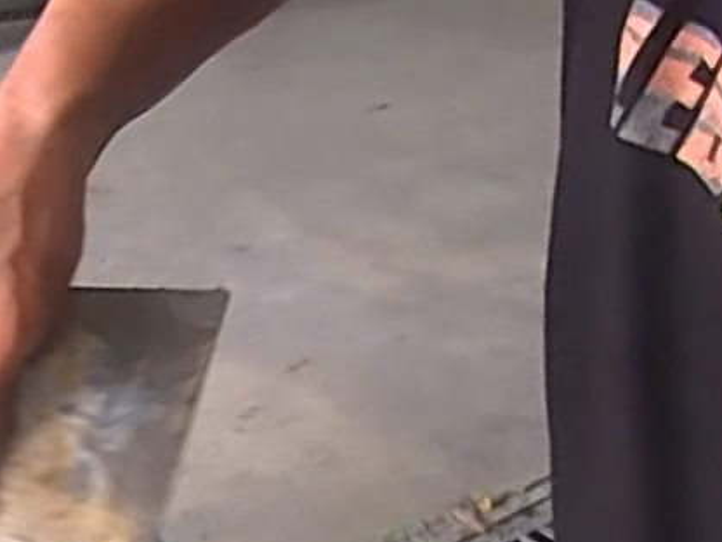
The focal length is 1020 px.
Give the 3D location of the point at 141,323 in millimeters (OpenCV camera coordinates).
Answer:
(-78, 19, 358)

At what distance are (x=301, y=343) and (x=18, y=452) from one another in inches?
81.78

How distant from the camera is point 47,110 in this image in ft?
1.079

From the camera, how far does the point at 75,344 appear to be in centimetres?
34.8

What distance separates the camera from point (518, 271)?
2.728m

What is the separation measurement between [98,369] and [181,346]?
3.1 centimetres

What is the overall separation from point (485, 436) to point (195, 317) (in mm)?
1784

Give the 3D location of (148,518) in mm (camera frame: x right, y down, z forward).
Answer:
(-73, 85, 343)

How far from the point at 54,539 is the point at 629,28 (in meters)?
0.231

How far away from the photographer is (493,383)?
2.263m

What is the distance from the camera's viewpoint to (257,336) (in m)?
2.394

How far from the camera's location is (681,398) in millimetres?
332

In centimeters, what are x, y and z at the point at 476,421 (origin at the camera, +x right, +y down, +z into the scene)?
(21.5, 30.0, 212.3)

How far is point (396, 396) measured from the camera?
2205mm

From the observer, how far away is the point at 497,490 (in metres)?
1.979

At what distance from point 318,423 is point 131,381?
178.6 cm

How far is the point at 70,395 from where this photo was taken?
0.345 meters
